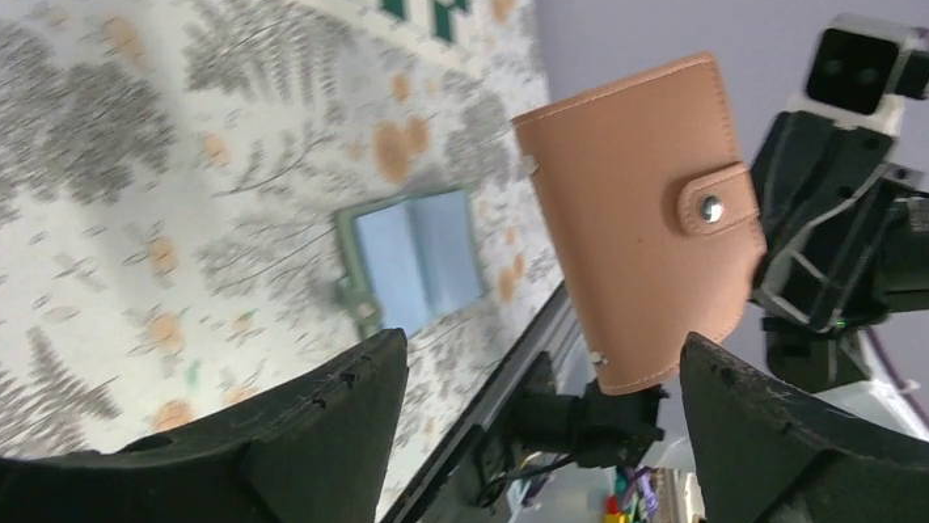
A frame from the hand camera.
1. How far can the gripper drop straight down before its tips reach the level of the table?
20.2 cm.
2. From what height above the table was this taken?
25.9 cm.
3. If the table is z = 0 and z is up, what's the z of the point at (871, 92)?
31.5 cm.
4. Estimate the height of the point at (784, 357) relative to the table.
26.9 cm.
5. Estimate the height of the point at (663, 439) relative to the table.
16.2 cm.
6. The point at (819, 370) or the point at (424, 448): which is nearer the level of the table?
The point at (424, 448).
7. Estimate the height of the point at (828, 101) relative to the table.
29.5 cm.
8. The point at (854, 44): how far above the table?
30.7 cm.
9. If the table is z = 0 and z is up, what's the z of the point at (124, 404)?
0.0 cm.
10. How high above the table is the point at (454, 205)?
1.5 cm.
